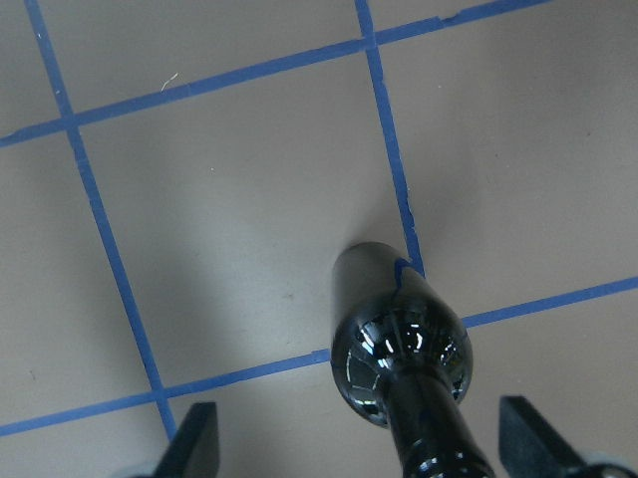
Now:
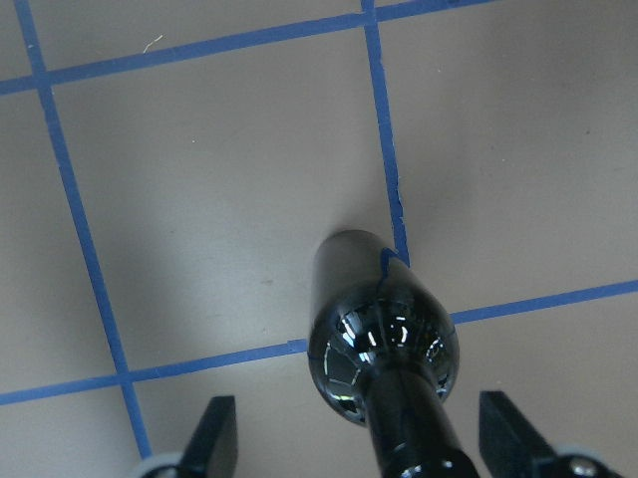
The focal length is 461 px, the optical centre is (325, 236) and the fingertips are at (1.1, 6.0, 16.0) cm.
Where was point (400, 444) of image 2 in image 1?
[418, 440]
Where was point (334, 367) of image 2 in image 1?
[356, 374]
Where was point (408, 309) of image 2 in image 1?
[421, 317]
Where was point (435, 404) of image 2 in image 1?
[450, 404]
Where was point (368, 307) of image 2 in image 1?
[384, 316]
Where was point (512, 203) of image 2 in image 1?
[519, 207]
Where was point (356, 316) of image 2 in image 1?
[373, 325]
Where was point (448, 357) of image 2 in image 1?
[461, 359]
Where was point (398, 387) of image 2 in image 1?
[415, 390]
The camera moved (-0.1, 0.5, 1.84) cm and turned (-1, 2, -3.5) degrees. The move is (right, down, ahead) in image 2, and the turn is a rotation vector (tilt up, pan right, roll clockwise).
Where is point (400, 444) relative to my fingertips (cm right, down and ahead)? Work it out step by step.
Match in image 1: (418, 440)
Lens distortion: small, but the parallax is too slight for a reliable depth
Estimated depth ~ 14.0 cm
Right of the camera = (x - centre x) * depth / focal length = (400 - 325) * 14.0 / 461 = 2.3 cm
Down from the camera = (y - centre y) * depth / focal length = (444 - 236) * 14.0 / 461 = 6.3 cm
Offset = (right, down, depth) - fingertips = (2.3, 6.3, 14.0) - (1.1, 6.0, 16.0) = (1.2, 0.3, -2.0) cm
Between the fingers? yes
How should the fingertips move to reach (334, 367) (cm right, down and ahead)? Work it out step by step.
Match in image 1: (356, 374)
Lens distortion: small
Corrected for the turn = (356, 374) rotated by (1, -2, 3.5) degrees = (332, 366)
Shift in x = 332 - 334 = -2 px, too small to triangulate
Estimated depth ~ 20.0 cm
Right of the camera = (x - centre x) * depth / focal length = (334 - 325) * 20.0 / 461 = 0.4 cm
Down from the camera = (y - centre y) * depth / focal length = (367 - 236) * 20.0 / 461 = 5.7 cm
Offset = (right, down, depth) - fingertips = (0.4, 5.7, 20.0) - (1.1, 6.0, 16.0) = (-0.7, -0.3, 4.0) cm
Between the fingers? no
